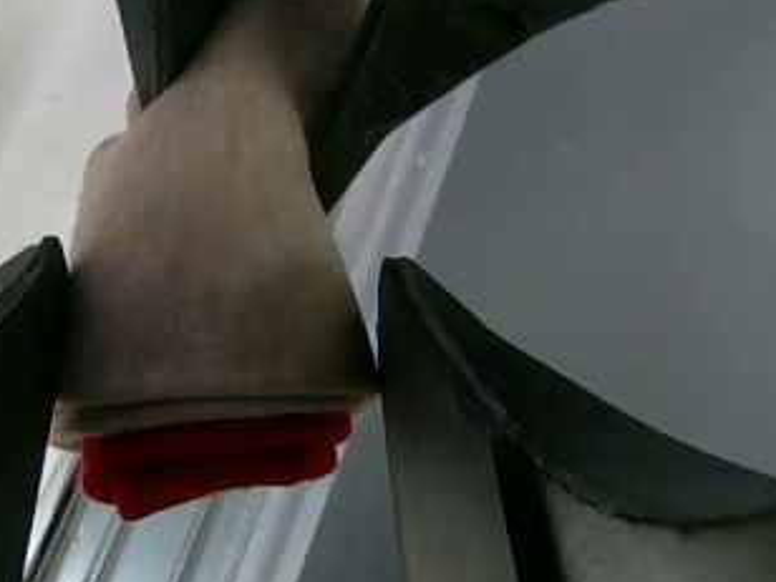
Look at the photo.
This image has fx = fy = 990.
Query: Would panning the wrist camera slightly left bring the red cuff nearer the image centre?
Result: Yes
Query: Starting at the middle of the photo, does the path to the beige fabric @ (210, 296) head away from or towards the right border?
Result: Away from
